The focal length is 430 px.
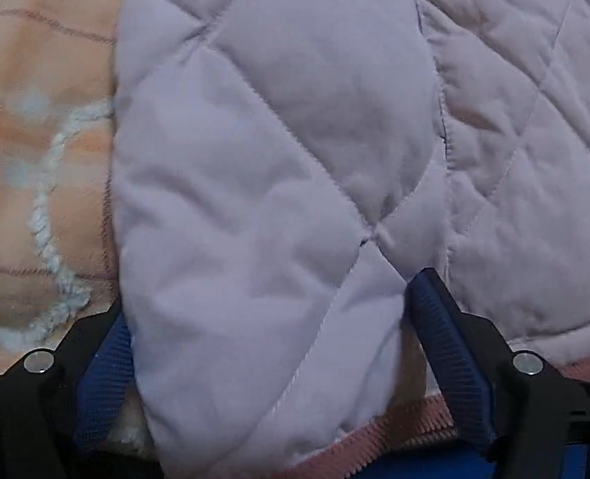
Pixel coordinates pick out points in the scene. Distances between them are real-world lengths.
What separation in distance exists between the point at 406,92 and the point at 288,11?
39mm

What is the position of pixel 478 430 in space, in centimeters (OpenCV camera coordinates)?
(3.4, 3.8, 7.0)

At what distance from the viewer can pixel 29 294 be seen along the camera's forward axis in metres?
0.094

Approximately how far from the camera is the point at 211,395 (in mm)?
86

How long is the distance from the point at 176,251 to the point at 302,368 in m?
0.038

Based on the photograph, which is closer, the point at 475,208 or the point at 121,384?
the point at 121,384

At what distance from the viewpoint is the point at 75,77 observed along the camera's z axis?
0.360 ft

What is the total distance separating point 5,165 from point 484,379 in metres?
0.125

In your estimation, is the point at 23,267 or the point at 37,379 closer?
the point at 37,379

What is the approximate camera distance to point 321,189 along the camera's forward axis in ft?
0.321

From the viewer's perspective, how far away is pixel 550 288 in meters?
0.116

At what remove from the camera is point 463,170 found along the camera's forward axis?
11.6 cm

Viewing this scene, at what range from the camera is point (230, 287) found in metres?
0.091

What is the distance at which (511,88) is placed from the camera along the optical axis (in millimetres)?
119

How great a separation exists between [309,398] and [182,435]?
2.9 cm

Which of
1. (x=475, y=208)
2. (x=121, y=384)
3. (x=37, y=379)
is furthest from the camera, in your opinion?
(x=475, y=208)

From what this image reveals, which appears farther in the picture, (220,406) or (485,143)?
(485,143)

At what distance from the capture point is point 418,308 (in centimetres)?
10.5

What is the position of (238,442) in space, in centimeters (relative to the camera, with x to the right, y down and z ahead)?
(-1.2, 4.6, 8.6)

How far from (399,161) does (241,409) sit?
0.071 m

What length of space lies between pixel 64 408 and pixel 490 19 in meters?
0.161

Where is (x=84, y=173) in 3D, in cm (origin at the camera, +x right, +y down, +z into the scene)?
(-5.7, -1.6, 10.4)

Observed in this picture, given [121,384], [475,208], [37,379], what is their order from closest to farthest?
[37,379] < [121,384] < [475,208]
